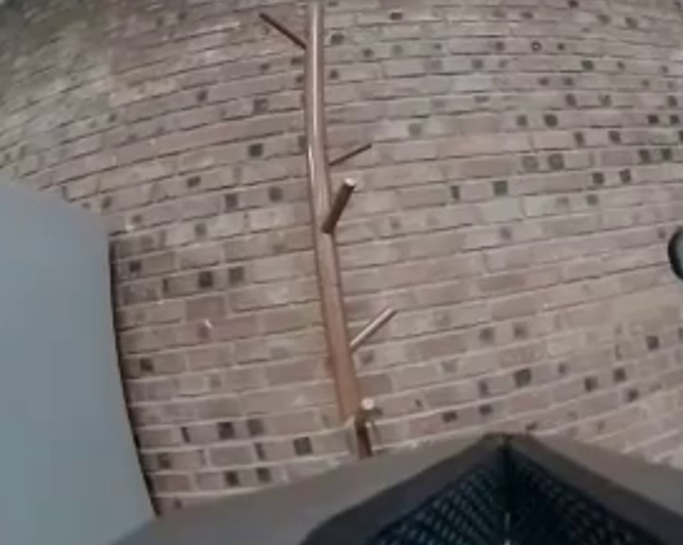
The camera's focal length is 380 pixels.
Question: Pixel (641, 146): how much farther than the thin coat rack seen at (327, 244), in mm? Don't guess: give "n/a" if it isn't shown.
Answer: About 218 mm.

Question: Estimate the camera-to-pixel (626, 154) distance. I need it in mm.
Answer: About 791 mm.

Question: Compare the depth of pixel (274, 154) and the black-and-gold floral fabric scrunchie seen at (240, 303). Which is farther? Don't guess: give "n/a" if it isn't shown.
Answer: n/a

